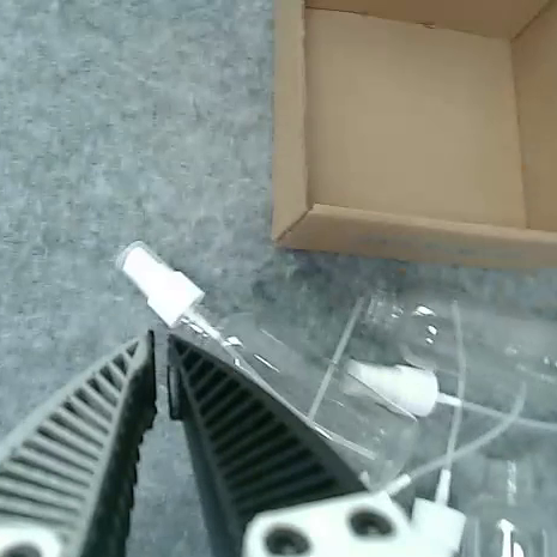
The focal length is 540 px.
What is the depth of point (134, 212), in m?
0.263
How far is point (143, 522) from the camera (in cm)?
23.7
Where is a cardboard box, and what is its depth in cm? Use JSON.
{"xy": [434, 137], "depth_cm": 30.2}
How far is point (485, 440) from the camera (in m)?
0.266
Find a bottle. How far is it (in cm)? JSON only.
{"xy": [510, 347], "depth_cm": 27.8}
